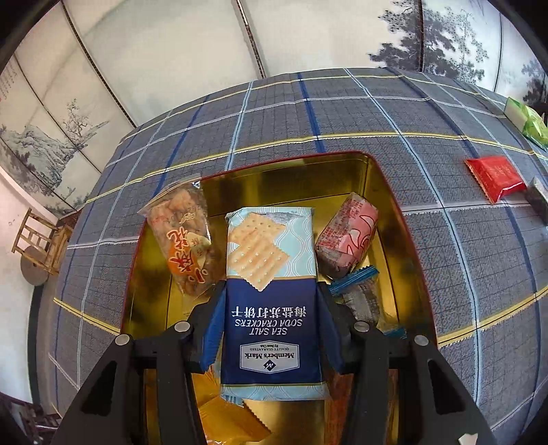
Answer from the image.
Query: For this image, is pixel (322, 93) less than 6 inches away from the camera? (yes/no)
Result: No
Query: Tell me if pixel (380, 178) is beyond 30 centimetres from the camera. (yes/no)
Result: No
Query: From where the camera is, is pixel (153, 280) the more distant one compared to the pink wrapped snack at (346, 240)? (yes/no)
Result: Yes
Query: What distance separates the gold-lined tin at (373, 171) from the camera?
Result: 12.6 centimetres
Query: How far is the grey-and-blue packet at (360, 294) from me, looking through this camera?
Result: 10.8 centimetres
